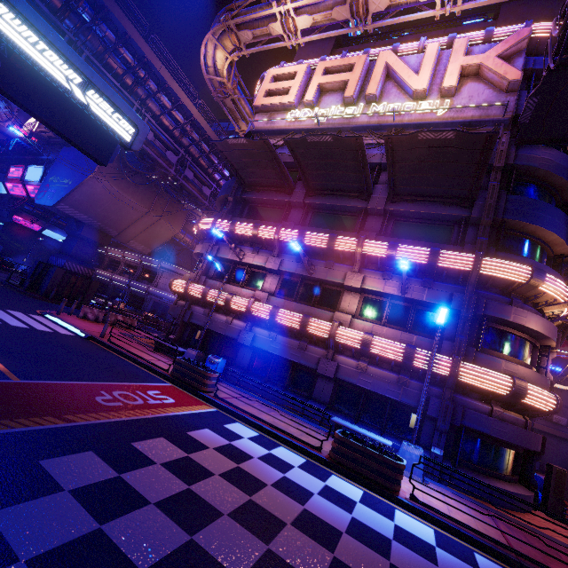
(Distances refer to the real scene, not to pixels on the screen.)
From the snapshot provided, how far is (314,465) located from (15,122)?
6307 centimetres

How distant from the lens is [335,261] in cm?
1597

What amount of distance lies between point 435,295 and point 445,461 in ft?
22.3

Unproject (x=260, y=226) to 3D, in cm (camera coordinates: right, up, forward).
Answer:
(-146, 355, 1761)

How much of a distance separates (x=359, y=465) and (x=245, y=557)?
5604 mm

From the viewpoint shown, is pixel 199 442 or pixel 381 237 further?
pixel 381 237

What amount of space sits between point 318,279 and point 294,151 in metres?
6.98

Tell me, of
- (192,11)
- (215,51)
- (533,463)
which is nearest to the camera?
(533,463)

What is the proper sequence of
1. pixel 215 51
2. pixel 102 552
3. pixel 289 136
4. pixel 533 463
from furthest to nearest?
pixel 215 51
pixel 289 136
pixel 533 463
pixel 102 552

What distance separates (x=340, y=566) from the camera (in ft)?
15.8

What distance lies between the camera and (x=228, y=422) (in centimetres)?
992

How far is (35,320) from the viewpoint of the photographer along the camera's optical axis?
15.1 meters

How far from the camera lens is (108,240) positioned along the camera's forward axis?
2880 centimetres

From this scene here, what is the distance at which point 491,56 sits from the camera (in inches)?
562

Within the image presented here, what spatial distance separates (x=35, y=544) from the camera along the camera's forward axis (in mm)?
3365

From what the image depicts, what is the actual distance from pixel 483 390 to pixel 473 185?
8.99 m

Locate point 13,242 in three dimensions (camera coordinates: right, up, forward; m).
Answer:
(-43.03, 6.57, 45.22)

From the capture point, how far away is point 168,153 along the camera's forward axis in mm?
25047

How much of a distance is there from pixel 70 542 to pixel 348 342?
11.4 meters

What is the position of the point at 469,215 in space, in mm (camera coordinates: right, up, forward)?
(9035, 3358, 13867)

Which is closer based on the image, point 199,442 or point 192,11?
point 199,442

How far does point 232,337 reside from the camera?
661 inches

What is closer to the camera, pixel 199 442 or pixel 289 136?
pixel 199 442
